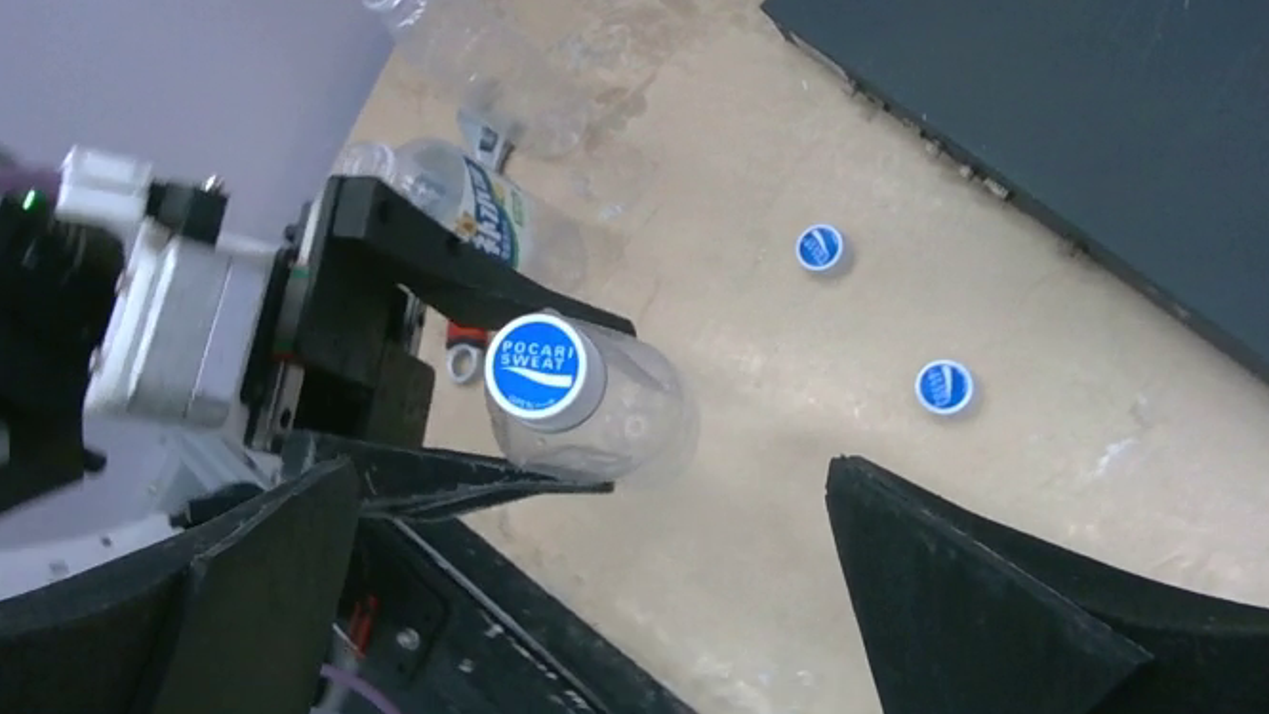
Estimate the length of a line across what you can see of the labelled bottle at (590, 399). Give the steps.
True span ≈ 4.9 cm
Edges: (571, 477), (608, 329)
Apparent span = √((608 - 571)² + (477 - 329)²) = 153 px
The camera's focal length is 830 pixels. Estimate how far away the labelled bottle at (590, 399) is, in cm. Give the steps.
Distance = focal length · true span / apparent span = 830 · 4.9 / 153 = 26.6 cm
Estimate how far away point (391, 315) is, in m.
0.314
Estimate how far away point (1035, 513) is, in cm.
41.4
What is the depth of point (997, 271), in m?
0.456
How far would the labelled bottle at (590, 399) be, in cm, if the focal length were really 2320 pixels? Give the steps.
Distance = focal length · true span / apparent span = 2320 · 4.9 / 153 = 74.3 cm
